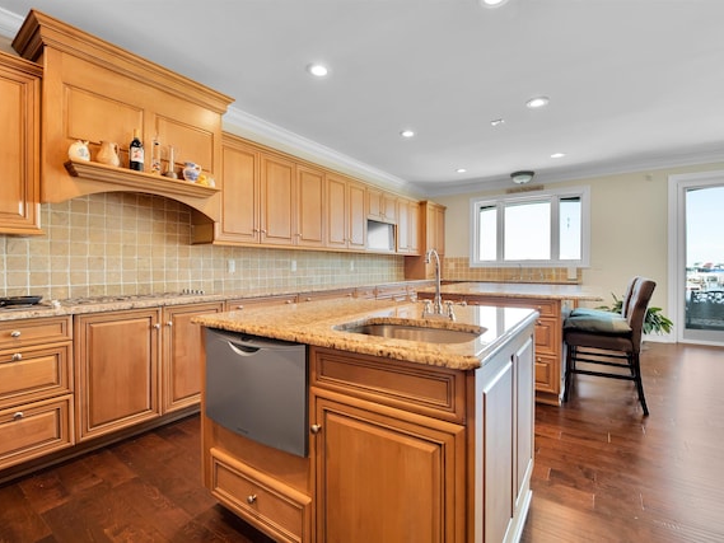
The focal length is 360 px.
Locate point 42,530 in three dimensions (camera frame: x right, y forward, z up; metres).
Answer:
(-1.33, 1.55, -1.08)

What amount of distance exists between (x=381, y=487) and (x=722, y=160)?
573 centimetres

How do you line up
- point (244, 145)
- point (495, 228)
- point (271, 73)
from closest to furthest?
point (271, 73)
point (244, 145)
point (495, 228)

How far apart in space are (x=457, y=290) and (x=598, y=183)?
3.40m

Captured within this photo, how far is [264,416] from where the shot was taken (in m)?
1.31

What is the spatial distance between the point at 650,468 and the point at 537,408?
2.89 feet

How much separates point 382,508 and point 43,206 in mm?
2592

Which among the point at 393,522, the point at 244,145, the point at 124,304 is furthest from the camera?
the point at 244,145

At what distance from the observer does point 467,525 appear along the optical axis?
3.03 ft

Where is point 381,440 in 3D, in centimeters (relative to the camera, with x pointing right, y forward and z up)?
(6, 105, -50)

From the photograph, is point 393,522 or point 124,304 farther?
point 124,304

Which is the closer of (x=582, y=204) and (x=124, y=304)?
(x=124, y=304)

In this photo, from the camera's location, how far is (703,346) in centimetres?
429

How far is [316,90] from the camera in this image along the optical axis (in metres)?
2.85

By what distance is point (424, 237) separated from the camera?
5.71 meters

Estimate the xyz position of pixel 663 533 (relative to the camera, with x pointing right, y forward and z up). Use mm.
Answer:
(1233, 1399, -1070)

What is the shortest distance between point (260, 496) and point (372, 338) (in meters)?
0.84

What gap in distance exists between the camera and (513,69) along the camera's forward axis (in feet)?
8.08

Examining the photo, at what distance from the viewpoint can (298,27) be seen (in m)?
2.10

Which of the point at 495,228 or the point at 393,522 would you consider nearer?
the point at 393,522

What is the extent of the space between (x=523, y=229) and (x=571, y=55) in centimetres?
359

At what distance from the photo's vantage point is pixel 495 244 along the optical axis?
19.1 feet

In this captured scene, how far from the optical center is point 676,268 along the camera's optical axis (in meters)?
4.45
